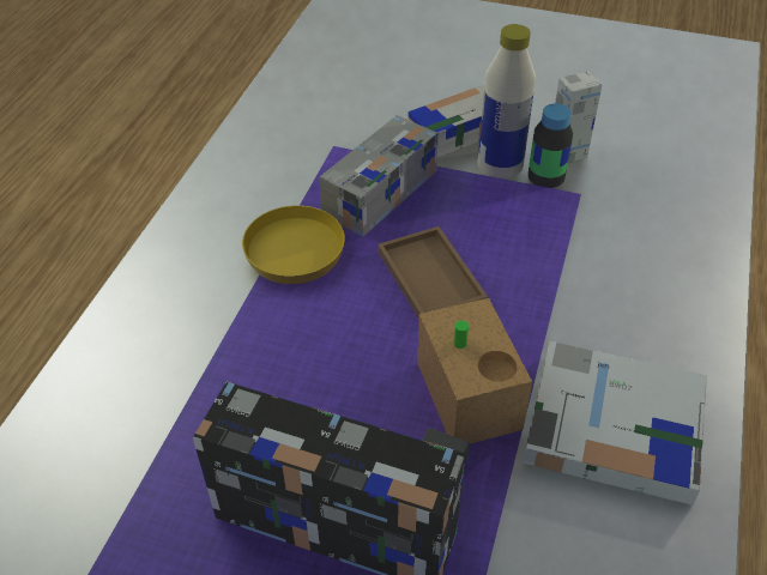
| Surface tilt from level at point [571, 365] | 0 deg |
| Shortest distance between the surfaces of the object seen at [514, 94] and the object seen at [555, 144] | 0.007 m |
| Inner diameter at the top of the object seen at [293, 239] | 0.103 m |
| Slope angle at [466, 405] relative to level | 90 deg |
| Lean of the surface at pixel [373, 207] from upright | 0 deg |
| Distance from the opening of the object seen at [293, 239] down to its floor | 0.014 m |
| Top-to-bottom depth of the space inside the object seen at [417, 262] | 0.008 m |
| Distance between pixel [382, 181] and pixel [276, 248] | 0.131 m |
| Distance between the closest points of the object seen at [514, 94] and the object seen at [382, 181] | 0.051 m |
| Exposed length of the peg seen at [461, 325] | 0.023 m |
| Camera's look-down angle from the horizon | 47 deg |
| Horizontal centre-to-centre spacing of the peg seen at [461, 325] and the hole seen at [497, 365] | 0.038 m |
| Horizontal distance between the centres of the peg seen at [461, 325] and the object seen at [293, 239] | 0.242 m |
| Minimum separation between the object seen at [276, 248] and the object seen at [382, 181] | 0.006 m |
